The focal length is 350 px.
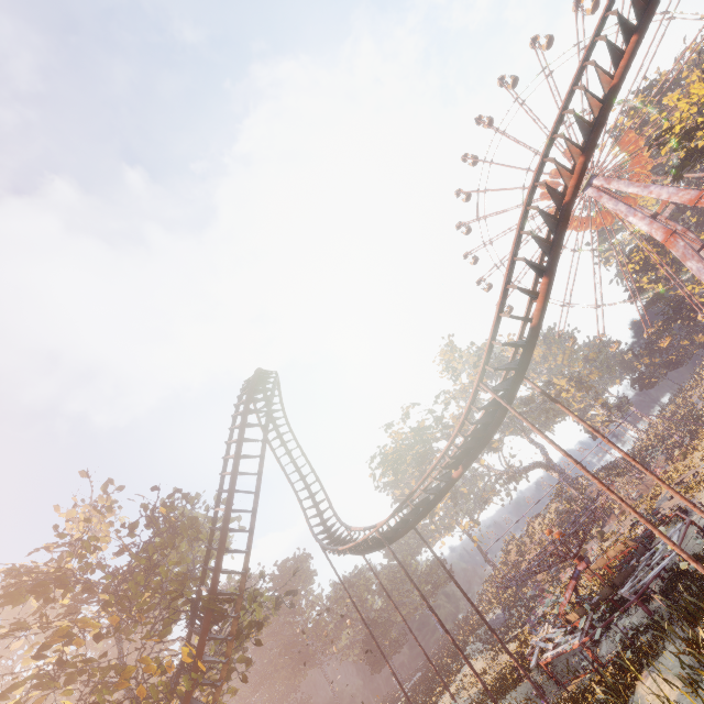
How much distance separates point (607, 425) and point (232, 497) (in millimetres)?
80215

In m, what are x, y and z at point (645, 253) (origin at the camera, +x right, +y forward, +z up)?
(41.95, 50.38, 14.09)

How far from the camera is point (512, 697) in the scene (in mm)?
18172

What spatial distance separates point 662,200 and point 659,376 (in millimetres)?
39916

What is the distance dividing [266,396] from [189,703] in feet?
57.9

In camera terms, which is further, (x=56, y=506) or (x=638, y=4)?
(x=56, y=506)

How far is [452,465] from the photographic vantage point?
16.4 meters

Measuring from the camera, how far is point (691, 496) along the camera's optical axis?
77.3ft

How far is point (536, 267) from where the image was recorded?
11992mm

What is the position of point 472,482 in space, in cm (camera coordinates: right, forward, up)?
(2607, 7619, -2821)

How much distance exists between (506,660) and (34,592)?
29193mm

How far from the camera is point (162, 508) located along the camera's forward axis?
19719 millimetres

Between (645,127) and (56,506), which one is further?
(645,127)

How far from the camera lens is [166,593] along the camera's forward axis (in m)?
14.5

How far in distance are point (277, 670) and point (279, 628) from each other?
6.86 meters

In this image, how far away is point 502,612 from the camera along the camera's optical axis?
4100cm

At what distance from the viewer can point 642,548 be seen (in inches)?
750

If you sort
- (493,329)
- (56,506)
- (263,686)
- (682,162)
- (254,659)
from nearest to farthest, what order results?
(493,329)
(56,506)
(682,162)
(263,686)
(254,659)

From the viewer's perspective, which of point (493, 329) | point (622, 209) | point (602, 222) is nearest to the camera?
point (493, 329)

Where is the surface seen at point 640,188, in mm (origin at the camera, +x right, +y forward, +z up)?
(33556, 40906, 18983)

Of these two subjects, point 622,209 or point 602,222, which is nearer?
point 622,209

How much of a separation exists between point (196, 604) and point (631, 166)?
59.5 metres

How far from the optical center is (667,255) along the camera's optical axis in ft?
167
